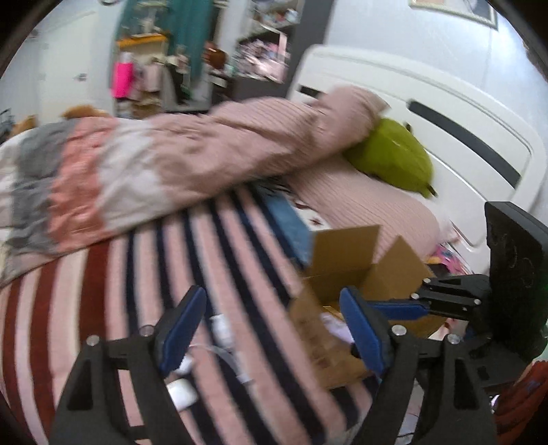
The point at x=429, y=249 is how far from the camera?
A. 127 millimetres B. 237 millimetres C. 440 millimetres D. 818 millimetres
C.

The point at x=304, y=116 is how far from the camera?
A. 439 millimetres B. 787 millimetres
A.

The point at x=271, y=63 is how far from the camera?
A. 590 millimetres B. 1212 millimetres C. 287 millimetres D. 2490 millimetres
B.

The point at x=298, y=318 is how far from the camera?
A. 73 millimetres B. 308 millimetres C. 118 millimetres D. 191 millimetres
B.

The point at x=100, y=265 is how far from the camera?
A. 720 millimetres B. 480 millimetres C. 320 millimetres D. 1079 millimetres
C.

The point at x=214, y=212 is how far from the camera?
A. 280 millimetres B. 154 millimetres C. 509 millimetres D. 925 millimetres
C.

